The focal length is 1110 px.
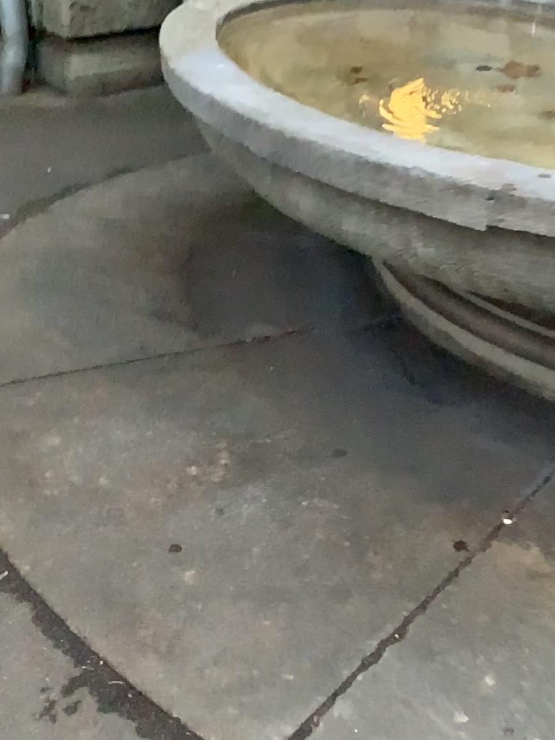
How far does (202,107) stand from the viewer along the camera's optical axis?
2.51 metres

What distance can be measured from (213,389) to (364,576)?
33.3 inches

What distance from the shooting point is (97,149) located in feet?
15.7

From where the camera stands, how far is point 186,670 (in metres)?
2.01

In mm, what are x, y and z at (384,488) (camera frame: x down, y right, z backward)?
(264, 240, -2474)

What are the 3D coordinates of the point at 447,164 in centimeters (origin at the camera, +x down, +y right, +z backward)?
(-37, 31, -199)

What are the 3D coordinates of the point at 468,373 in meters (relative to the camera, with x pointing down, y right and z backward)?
(0.01, 0.50, -2.89)

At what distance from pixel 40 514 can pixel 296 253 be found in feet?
4.89

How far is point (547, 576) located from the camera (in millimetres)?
2173

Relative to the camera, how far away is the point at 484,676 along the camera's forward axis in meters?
1.95

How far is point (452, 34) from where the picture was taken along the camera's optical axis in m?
3.86

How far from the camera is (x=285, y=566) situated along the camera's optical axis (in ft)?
7.41

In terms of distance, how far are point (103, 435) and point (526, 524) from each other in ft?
3.41

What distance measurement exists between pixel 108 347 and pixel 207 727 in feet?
4.76

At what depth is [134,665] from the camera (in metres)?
2.03

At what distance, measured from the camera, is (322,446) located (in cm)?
263
